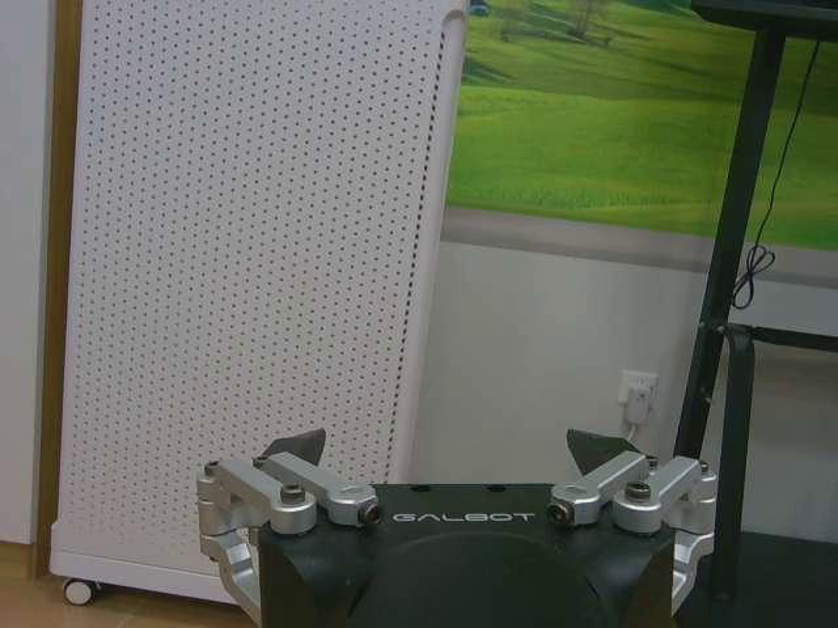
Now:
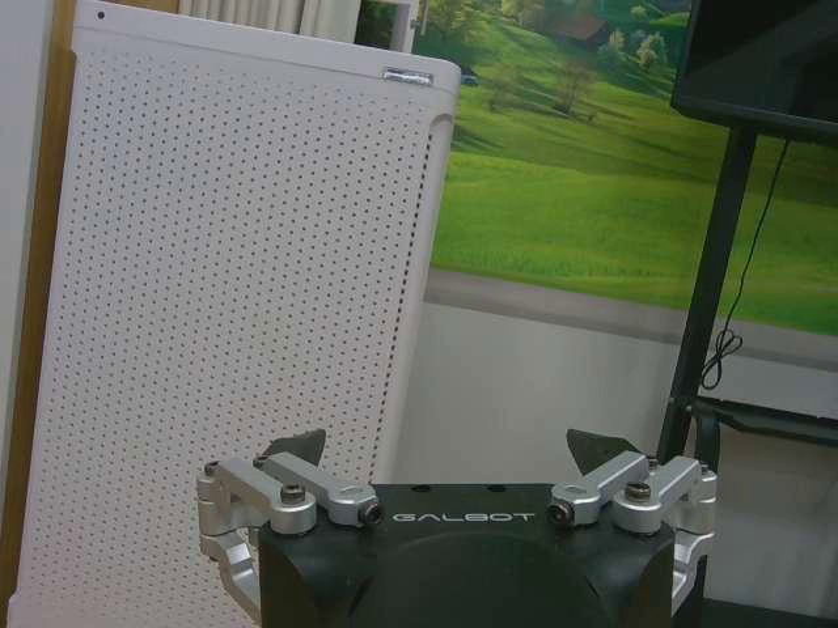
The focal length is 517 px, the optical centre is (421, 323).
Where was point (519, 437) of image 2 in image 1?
[545, 375]
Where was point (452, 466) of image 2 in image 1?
[478, 407]
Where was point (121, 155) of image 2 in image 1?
[133, 73]
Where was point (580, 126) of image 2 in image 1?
[596, 50]
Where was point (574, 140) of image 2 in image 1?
[590, 66]
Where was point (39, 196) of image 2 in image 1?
[56, 126]
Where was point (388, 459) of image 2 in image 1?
[414, 372]
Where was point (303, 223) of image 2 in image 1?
[318, 132]
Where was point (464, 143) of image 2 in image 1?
[476, 76]
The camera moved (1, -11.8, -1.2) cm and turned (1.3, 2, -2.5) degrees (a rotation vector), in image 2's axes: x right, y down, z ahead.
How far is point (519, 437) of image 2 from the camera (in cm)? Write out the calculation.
Same point in image 1: (545, 375)
Lens distortion: small
Corrected for the turn = (545, 375) rotated by (-1.3, -2, 2.5) degrees = (524, 391)
Parallax in y = 391 − 437 = -46 px
Pixels from centre = 391 − 323 = 68 px
Depth = (focal length × move down − pixels from centre × move ahead) ÷ parallax = (517 × (-11.8) − 68 × (-1.2)) ÷ (-46) = (-6100.6 − (-81.6)) ÷ (-46) = -6019 ÷ (-46) = 130.8 cm
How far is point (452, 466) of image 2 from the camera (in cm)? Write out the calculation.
Same point in image 1: (478, 407)
Lens distortion: small
Corrected for the turn = (478, 407) rotated by (-1.3, -2, 2.5) degrees = (456, 421)
Parallax in y = 421 − 466 = -45 px
Pixels from centre = 421 − 323 = 98 px
Depth = (focal length × move down − pixels from centre × move ahead) ÷ parallax = (517 × (-11.8) − 98 × (-1.2)) ÷ (-45) = (-6100.6 − (-117.6)) ÷ (-45) = -5983 ÷ (-45) = 133.0 cm
